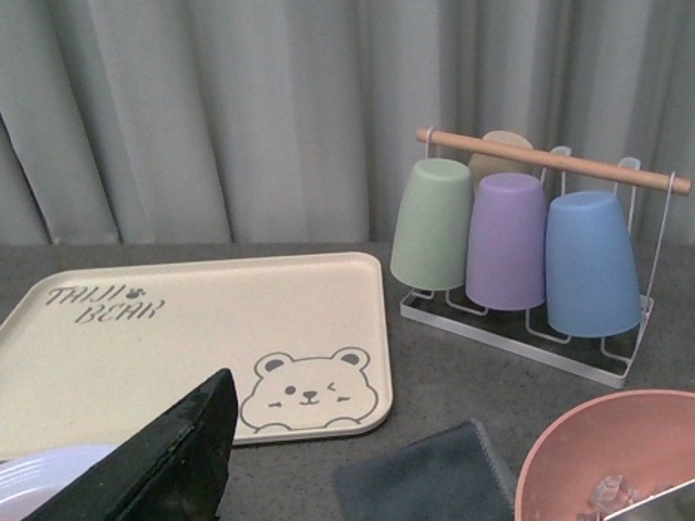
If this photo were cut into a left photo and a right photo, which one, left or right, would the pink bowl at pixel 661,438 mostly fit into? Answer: Right
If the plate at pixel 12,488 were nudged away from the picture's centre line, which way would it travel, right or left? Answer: Left
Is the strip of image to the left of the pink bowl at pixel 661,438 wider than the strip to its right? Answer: Yes
